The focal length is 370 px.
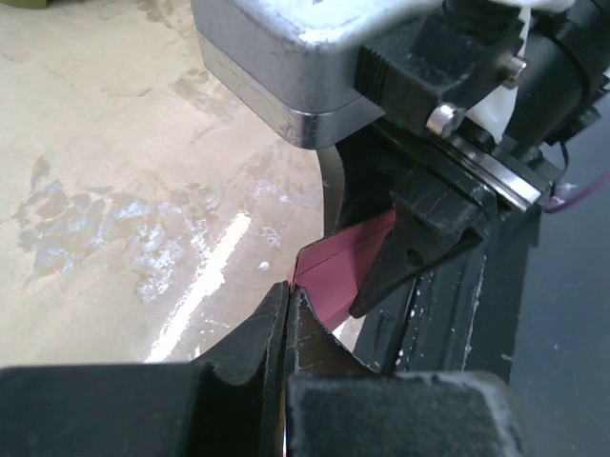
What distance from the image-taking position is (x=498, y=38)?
0.06 m

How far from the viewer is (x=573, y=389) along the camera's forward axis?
1.203 ft

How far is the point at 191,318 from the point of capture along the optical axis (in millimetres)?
314

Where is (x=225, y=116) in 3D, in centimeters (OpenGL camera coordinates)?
(-9.5, 12.8, -41.1)

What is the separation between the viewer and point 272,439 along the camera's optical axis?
7.0 centimetres

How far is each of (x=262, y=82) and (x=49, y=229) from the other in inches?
13.00

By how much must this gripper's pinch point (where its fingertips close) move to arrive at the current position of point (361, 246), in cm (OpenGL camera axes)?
(3.3, 1.7, -3.3)

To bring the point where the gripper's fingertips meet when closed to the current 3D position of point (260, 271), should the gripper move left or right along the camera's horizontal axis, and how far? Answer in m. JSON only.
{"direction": "left", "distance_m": 0.039}

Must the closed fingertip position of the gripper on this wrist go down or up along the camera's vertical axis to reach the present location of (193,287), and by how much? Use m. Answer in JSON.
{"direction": "down", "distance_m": 0.024}

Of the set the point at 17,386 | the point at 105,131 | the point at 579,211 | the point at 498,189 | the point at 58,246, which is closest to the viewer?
the point at 17,386

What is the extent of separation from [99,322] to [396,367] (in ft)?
0.84

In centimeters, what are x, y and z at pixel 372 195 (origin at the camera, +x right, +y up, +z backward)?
(2.8, 1.6, -16.9)

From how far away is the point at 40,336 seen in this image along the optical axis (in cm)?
28.1

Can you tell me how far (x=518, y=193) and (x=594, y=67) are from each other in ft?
0.19

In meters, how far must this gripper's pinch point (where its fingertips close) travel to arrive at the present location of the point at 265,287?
0.20

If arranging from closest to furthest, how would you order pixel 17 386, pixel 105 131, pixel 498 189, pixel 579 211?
pixel 17 386, pixel 498 189, pixel 105 131, pixel 579 211

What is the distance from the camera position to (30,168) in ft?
1.09

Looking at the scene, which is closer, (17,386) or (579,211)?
(17,386)

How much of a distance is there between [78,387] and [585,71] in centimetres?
15.2

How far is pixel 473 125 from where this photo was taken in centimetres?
9.9

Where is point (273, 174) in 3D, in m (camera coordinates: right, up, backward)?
(-0.040, 0.060, -0.395)

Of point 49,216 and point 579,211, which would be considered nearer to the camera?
point 49,216

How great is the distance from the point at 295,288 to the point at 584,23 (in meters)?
0.12

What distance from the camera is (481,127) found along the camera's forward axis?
0.10 metres

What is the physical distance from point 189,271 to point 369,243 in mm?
202

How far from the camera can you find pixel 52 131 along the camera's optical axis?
1.158 ft

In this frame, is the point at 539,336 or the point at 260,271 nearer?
the point at 260,271
